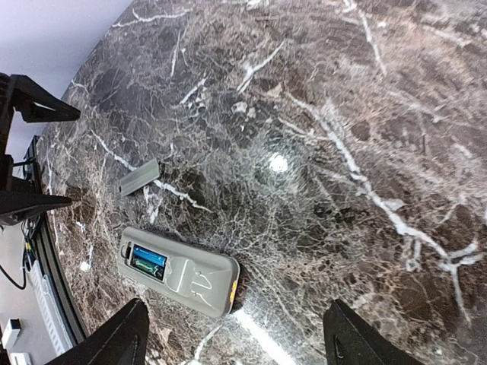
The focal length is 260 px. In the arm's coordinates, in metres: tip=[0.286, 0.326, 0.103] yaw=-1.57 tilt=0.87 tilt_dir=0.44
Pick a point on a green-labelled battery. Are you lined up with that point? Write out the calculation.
Green-labelled battery: pixel (154, 270)
Spot straight below the gripper: (295, 291)
Offset right in the picture: about -0.114 m
Offset up in the picture: about 0.014 m
Picture right, in the arm's axes = (cos(yaw), sin(yaw)) = (cos(-1.57), sin(-1.57)) = (0.001, -1.000)
Picture up, in the arm's axes = (-sin(yaw), cos(yaw)) = (1.000, 0.001)
Move = offset right * picture right + offset up * picture up = -0.114 * (0.001, -1.000) + 0.014 * (1.000, 0.001) = (0.014, 0.114) m
Goal = tip + move = (0.286, 0.326) + (0.014, 0.114) = (0.300, 0.440) m
Length of the move = sqrt(0.014^2 + 0.114^2) = 0.115 m
Lined up (within 0.02 m)? 0.115 >= 0.02, so no
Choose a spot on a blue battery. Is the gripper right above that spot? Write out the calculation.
Blue battery: pixel (141, 252)
Spot straight below the gripper: (295, 291)
Offset right in the picture: about -0.134 m
Offset up in the picture: about 0.029 m
Picture right, in the arm's axes = (cos(yaw), sin(yaw)) = (cos(-1.57), sin(-1.57)) = (0.001, -1.000)
Picture up, in the arm's axes = (-sin(yaw), cos(yaw)) = (1.000, 0.001)
Move = offset right * picture right + offset up * picture up = -0.134 * (0.001, -1.000) + 0.029 * (1.000, 0.001) = (0.029, 0.134) m
Goal = tip + move = (0.286, 0.326) + (0.029, 0.134) = (0.315, 0.460) m
Length of the move = sqrt(0.029^2 + 0.134^2) = 0.137 m
Lined up (within 0.02 m)? 0.137 >= 0.02, so no
